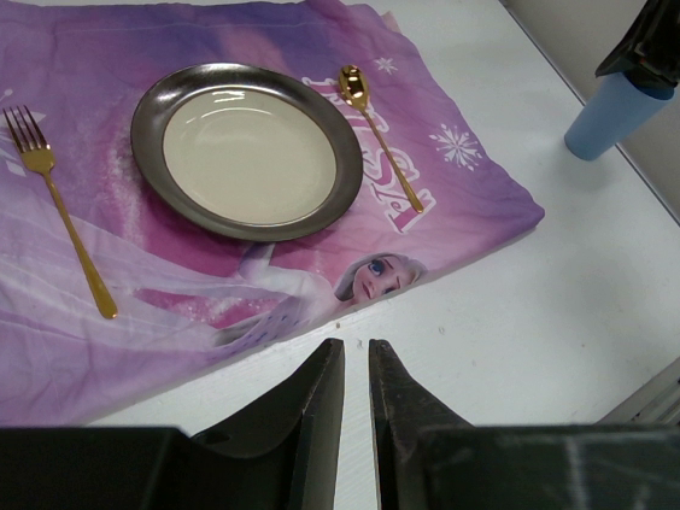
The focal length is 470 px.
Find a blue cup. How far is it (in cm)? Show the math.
Pixel: (619, 107)
Opposite edges: (598, 90), (631, 131)
Size in pixels = √((631 - 598)² + (131 - 90)²) = 53 px
Physical size ≈ 7.2 cm
Distance from the camera = focal length × physical size / size in pixels = 470 × 7.2 / 53 = 63.8 cm
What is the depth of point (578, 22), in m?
0.777
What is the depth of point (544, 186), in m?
0.634
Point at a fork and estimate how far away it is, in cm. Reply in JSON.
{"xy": [29, 141], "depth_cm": 40.8}
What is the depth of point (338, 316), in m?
0.446
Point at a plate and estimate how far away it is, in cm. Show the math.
Pixel: (241, 147)
Opposite edges: (131, 124), (360, 181)
Size in pixels = √((360 - 131)² + (181 - 124)²) = 236 px
Physical size ≈ 22.1 cm
Distance from the camera = focal length × physical size / size in pixels = 470 × 22.1 / 236 = 44.0 cm
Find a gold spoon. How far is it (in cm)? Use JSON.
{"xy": [353, 87], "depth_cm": 56.9}
